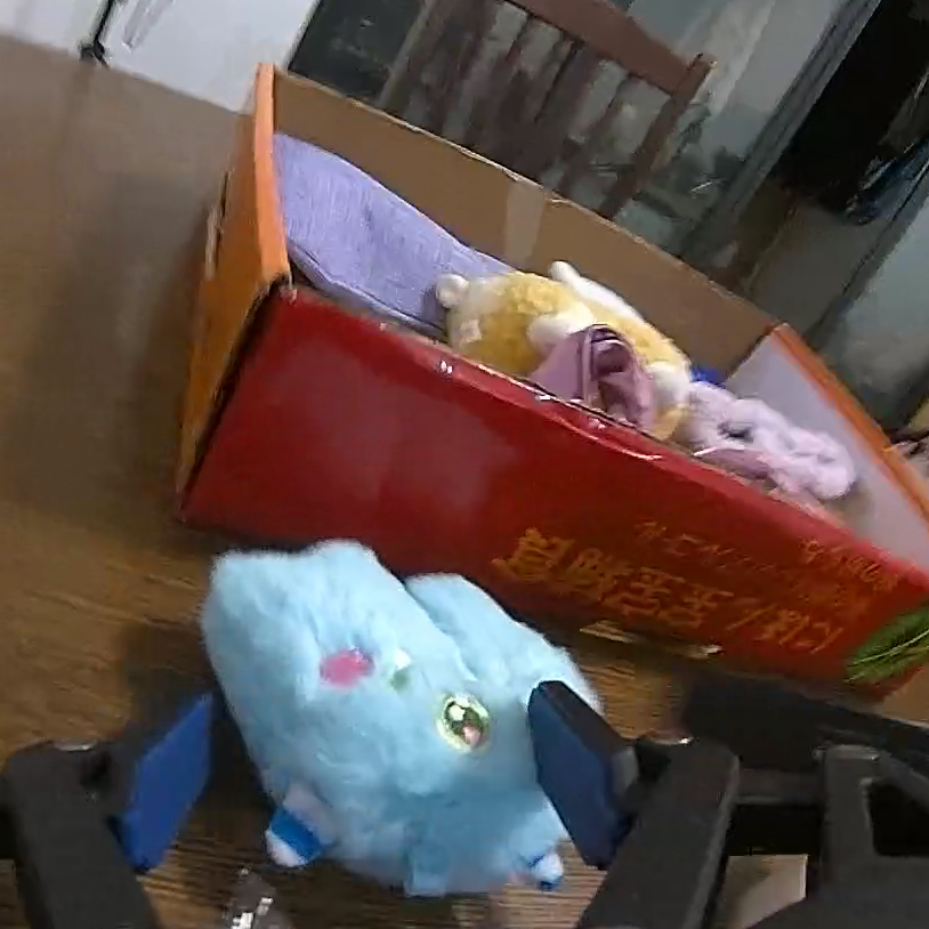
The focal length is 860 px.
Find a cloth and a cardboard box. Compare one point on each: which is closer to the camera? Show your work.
Cloth: pixel (591, 369), depth ≈ 28.5 cm
Cardboard box: pixel (324, 420), depth ≈ 19.4 cm
Comparison: 19.4 < 28.5
Closer: cardboard box
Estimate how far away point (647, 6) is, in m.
1.69
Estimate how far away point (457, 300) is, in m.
0.33
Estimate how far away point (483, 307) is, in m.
0.31
